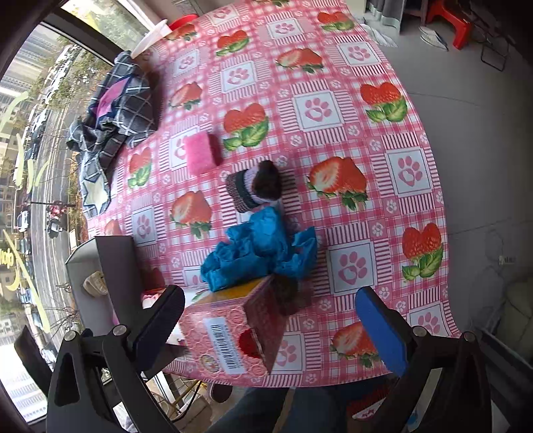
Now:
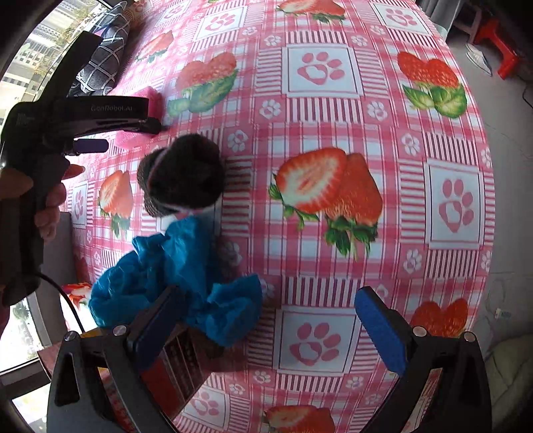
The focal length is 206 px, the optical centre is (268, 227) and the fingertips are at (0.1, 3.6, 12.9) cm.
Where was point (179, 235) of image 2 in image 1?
[265, 217]
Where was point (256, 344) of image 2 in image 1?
[317, 278]
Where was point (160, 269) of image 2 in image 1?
[252, 242]
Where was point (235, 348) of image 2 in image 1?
[304, 289]
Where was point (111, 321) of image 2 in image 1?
[231, 280]
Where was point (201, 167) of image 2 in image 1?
[273, 178]
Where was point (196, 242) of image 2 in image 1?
[277, 217]
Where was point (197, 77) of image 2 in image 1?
[240, 122]
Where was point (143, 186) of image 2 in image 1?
[237, 193]
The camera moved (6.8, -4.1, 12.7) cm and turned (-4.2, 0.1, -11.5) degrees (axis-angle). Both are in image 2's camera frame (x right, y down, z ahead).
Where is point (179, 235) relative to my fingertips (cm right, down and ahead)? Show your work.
Match in image 1: (265, 217)
Lens distortion: too large to triangulate
Depth by eye: about 15.1 cm
Right of the camera: about -7.1 cm
Down from the camera: about 0.6 cm
Offset = (right, down, depth) - fingertips = (-7.1, 0.6, 15.1) - (0.1, 3.6, 12.9) = (-7.2, -3.0, 2.2) cm
Between the fingers? no
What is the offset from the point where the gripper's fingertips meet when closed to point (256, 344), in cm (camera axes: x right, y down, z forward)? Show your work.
Match in image 1: (317, 278)
Lens distortion: too large to triangulate
Depth by eye: about 16.6 cm
Right of the camera: about -1.1 cm
Down from the camera: about 10.7 cm
Offset = (right, down, depth) - fingertips = (-1.1, 10.7, 16.6) - (0.1, 3.6, 12.9) = (-1.2, 7.1, 3.7) cm
Between the fingers? no
